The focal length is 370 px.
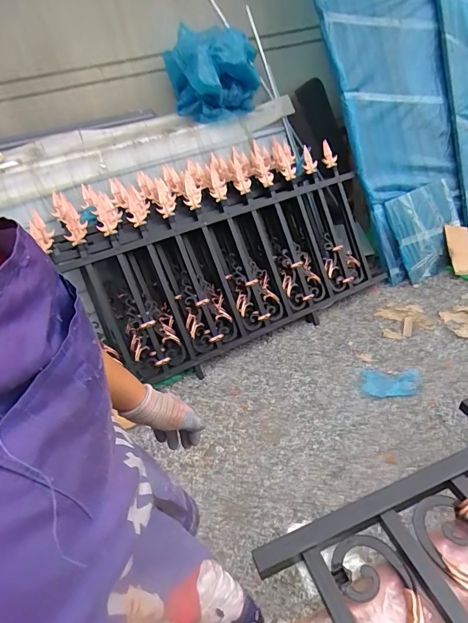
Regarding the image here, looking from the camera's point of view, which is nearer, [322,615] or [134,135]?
[322,615]

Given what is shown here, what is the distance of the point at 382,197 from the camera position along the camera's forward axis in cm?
193.2

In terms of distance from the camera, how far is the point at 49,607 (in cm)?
19.1

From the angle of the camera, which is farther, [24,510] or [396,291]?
[396,291]

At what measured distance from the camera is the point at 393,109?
5.986 ft

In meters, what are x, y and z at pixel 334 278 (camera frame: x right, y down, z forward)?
(0.516, -0.172, 1.898)

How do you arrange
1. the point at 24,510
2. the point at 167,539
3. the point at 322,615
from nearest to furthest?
the point at 24,510, the point at 167,539, the point at 322,615

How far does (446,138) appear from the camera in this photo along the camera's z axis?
2.146 metres

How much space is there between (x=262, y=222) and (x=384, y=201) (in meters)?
0.719

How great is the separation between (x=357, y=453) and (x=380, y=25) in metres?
1.898

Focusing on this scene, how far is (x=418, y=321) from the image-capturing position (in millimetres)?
1820

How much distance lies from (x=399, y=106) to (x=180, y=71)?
1.083 meters

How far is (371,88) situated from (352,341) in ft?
5.039

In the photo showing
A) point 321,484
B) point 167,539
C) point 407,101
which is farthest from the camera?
point 407,101

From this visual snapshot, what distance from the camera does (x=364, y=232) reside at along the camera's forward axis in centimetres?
210.0

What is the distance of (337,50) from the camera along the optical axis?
1669mm

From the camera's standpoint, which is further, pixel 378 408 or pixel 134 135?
pixel 134 135

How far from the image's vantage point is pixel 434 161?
6.993 feet

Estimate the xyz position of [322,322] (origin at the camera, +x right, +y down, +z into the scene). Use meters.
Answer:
(0.451, 0.055, 1.875)

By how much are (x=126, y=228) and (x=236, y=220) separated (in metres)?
0.474

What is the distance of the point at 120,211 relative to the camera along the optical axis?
156.9cm

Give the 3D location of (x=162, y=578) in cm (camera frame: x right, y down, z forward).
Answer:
(-7.4, 27.7, 38.2)

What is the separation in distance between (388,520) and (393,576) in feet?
0.235
